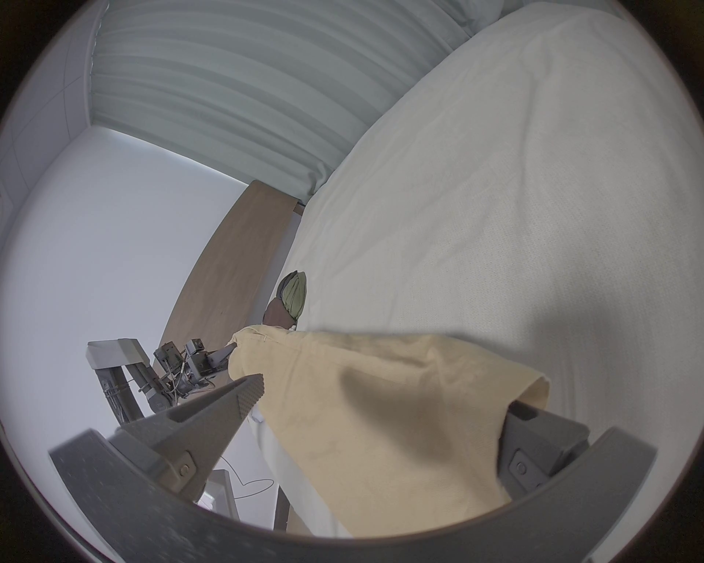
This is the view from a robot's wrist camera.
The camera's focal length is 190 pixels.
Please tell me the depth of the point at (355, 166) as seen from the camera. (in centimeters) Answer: Roughly 72.1 cm from the viewpoint.
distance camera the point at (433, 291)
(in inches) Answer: 7.3 in from the camera.
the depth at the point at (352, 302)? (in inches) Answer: It's 12.4 in away.
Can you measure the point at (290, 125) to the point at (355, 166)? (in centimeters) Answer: The distance is about 63.0 cm.
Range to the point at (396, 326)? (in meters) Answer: The point at (396, 326) sits about 0.212 m away.
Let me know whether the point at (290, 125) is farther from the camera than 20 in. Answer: yes
